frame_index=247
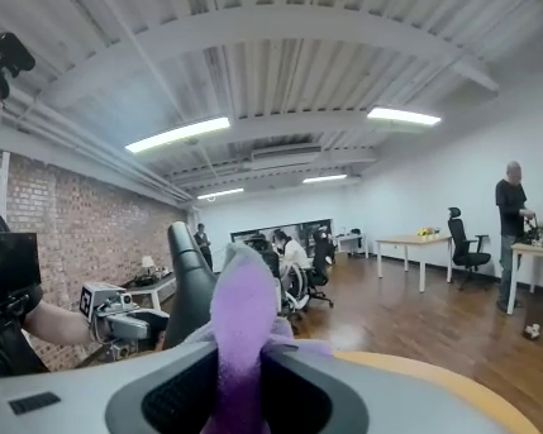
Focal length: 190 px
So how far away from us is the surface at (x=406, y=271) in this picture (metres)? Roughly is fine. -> 3.3 meters
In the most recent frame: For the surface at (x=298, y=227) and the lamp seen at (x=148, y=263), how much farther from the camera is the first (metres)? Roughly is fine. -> 2.6 meters
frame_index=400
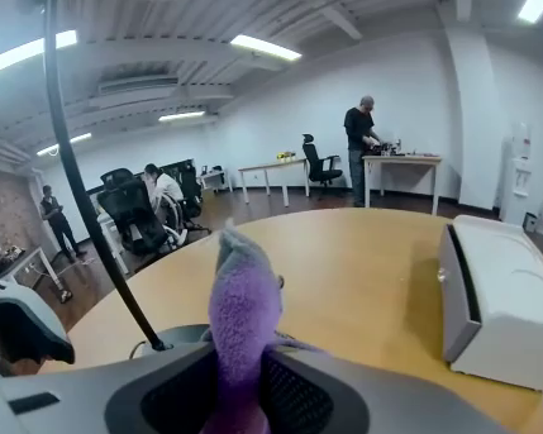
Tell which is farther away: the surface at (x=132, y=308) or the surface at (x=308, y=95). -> The surface at (x=308, y=95)
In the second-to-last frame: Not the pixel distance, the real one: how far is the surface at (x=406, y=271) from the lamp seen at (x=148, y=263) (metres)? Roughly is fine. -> 4.8 meters
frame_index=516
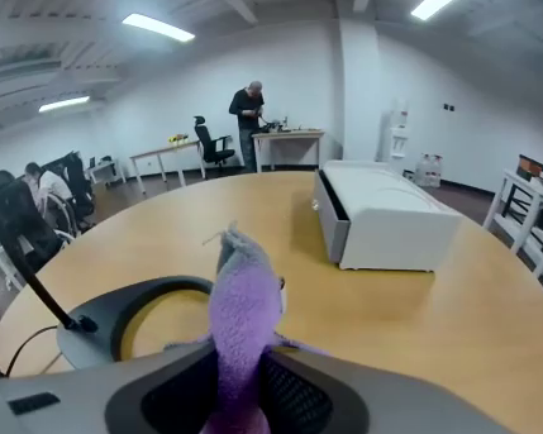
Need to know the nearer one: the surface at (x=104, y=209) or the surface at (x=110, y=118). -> The surface at (x=104, y=209)
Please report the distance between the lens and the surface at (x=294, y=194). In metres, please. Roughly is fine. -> 0.4 meters
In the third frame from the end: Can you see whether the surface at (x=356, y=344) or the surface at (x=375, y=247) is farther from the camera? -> The surface at (x=375, y=247)
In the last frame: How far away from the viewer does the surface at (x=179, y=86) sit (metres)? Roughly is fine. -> 3.1 meters
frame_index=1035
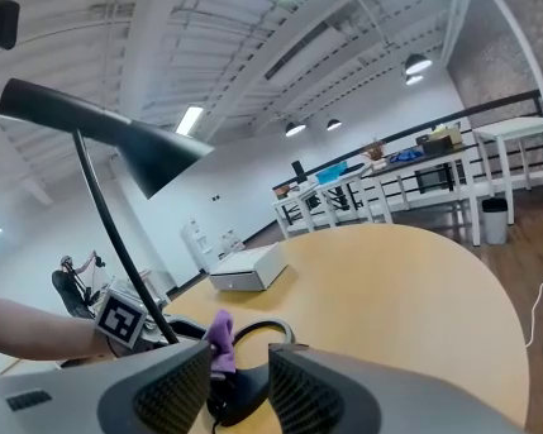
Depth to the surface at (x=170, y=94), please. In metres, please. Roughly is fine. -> 2.3 meters
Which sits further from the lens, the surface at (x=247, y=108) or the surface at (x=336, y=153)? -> The surface at (x=336, y=153)
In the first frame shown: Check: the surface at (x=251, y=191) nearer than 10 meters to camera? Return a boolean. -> True
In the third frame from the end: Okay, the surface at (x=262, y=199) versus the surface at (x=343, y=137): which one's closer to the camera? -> The surface at (x=343, y=137)
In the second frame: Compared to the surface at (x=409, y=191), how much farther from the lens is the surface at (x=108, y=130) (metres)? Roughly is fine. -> 0.8 meters
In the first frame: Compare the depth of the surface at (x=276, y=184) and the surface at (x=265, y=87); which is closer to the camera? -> The surface at (x=265, y=87)
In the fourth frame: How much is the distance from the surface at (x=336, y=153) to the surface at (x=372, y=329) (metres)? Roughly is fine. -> 6.0 meters
